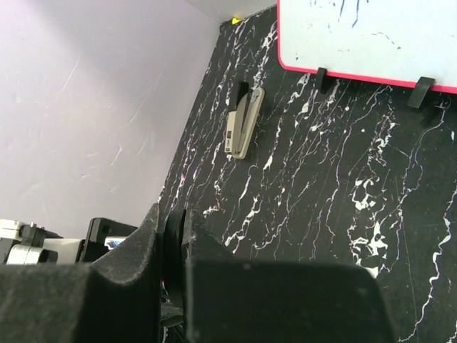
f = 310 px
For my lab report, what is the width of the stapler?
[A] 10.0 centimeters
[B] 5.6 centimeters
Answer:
B
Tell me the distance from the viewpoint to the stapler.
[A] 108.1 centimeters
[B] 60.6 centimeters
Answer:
B
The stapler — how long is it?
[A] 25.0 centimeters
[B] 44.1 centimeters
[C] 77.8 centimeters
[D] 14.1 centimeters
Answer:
D
